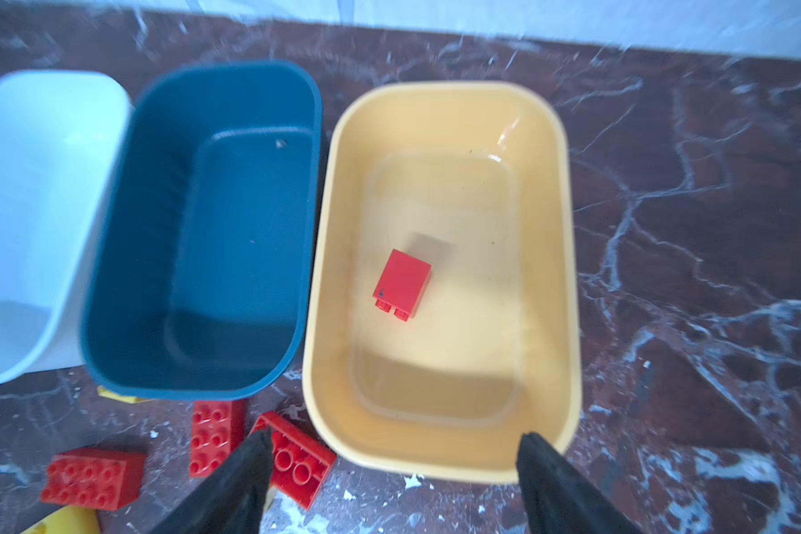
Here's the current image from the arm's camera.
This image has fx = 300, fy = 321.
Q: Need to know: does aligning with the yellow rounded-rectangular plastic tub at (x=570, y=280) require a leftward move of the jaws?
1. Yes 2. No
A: 2
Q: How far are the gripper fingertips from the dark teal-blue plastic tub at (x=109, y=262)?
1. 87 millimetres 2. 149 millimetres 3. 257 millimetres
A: 3
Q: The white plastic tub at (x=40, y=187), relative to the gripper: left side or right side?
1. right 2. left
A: 2
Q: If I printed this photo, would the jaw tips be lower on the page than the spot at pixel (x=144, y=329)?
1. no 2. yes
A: 2
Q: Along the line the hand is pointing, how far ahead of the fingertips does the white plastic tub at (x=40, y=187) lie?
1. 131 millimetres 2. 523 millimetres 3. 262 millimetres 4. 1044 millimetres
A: 3
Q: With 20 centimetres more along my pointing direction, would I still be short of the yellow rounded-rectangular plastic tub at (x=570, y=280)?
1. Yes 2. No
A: 2
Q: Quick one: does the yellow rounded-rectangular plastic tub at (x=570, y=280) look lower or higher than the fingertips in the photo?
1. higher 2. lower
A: 1
